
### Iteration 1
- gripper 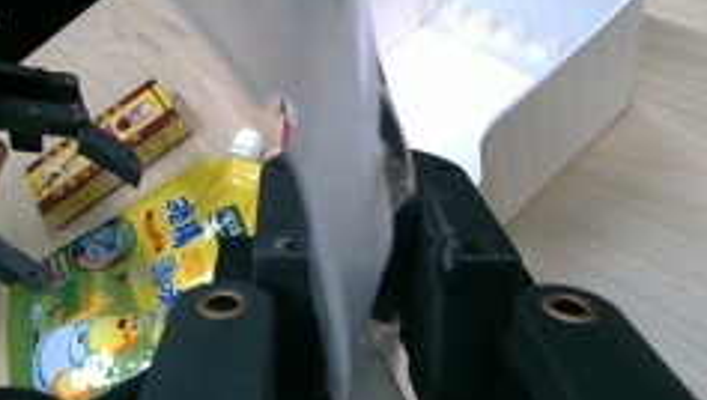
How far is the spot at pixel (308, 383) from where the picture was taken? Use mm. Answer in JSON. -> {"answer_mm": 81}
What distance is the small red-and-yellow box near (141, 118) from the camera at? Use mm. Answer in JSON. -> {"answer_mm": 461}

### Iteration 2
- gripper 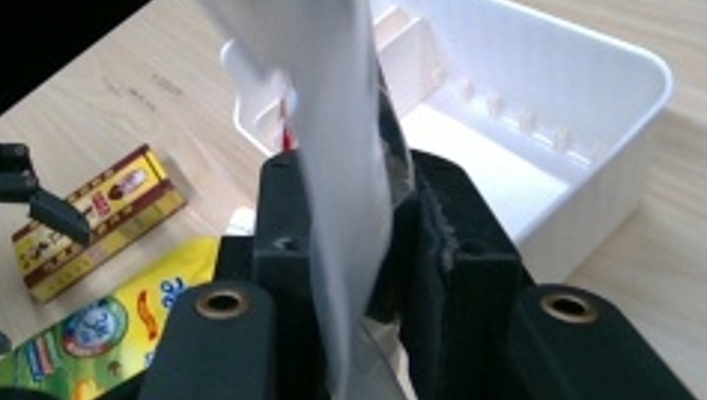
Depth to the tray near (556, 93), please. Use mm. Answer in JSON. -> {"answer_mm": 367}
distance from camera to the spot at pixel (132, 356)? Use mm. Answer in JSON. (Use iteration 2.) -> {"answer_mm": 376}

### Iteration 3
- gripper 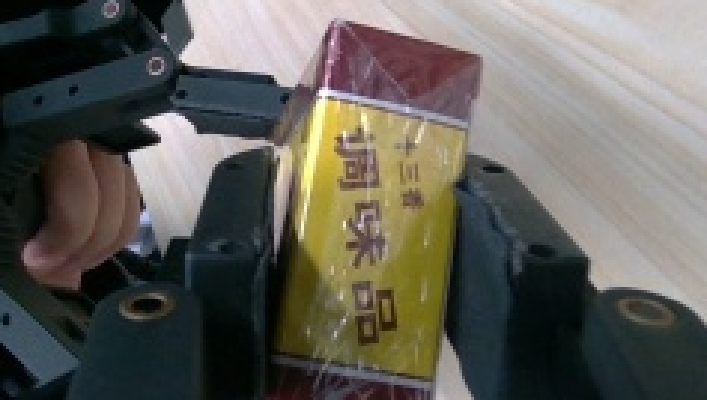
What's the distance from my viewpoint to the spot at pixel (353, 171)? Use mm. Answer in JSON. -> {"answer_mm": 91}
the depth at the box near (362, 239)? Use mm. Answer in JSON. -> {"answer_mm": 90}

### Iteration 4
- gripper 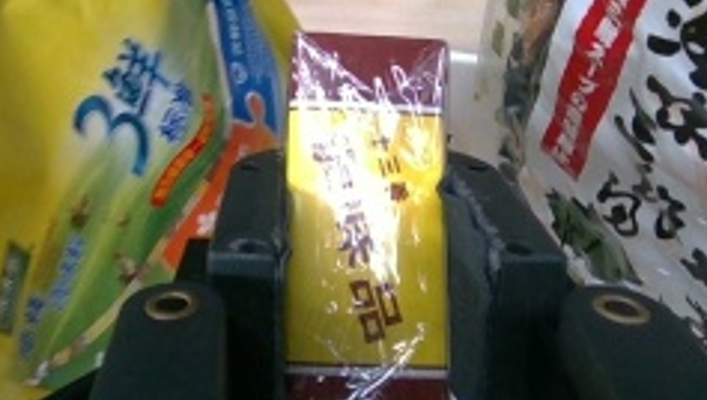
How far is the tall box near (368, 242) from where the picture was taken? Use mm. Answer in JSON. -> {"answer_mm": 98}
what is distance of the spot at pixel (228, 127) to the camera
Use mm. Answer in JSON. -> {"answer_mm": 181}
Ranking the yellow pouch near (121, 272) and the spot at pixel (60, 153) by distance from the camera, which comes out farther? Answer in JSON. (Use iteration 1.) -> {"answer": "spot at pixel (60, 153)"}
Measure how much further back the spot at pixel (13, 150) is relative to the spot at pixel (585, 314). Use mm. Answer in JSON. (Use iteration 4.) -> {"answer_mm": 52}
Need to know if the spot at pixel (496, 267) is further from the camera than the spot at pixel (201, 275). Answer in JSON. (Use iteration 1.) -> {"answer": false}
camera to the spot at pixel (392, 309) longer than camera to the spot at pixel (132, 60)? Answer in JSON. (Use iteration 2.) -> {"answer": false}
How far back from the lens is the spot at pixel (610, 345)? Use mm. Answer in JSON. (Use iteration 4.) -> {"answer_mm": 67}
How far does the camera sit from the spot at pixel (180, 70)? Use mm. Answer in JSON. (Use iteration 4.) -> {"answer_mm": 160}
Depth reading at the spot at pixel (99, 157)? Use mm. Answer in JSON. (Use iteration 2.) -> {"answer_mm": 522}
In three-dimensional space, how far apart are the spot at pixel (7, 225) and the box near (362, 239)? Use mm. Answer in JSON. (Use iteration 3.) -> {"answer_mm": 122}
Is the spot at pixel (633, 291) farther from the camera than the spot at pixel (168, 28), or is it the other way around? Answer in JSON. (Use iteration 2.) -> {"answer": "spot at pixel (168, 28)"}
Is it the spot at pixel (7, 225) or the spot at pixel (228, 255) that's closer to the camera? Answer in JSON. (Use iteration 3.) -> {"answer": "spot at pixel (228, 255)"}
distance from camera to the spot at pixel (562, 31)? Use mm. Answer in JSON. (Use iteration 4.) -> {"answer_mm": 146}
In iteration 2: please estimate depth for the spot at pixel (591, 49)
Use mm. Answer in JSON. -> {"answer_mm": 325}
